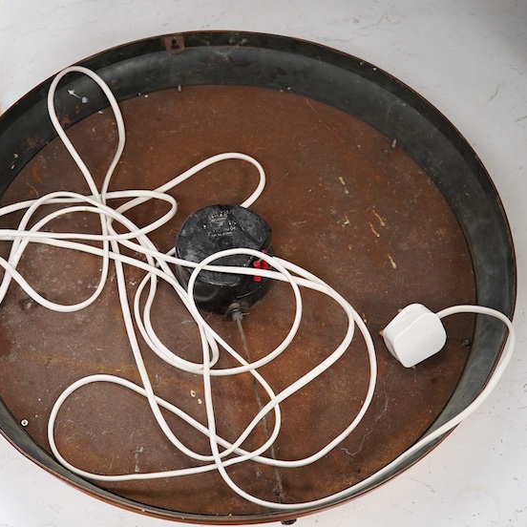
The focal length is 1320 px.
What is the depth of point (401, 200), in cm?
113.3
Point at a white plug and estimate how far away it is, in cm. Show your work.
Location: (414, 335)
Opposite edges: (391, 353), (437, 316)
Size in pixels = √((437 − 391)² + (353 − 316)²) = 59 px
Real size ≈ 4.6 cm
Distance = focal length × real size ÷ size in pixels = 1320 × 4.6 ÷ 59 = 102.9 cm
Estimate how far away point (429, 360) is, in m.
1.063
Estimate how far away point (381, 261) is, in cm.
110.5
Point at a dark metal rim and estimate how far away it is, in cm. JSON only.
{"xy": [236, 70], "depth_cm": 118.7}
